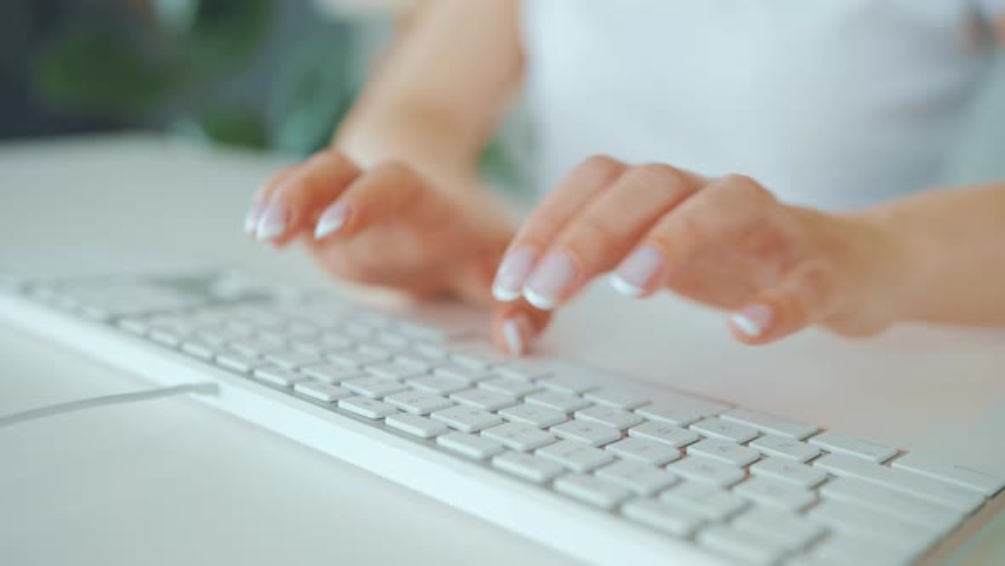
depth to the keyboard key at x=900, y=481 ... 251 millimeters
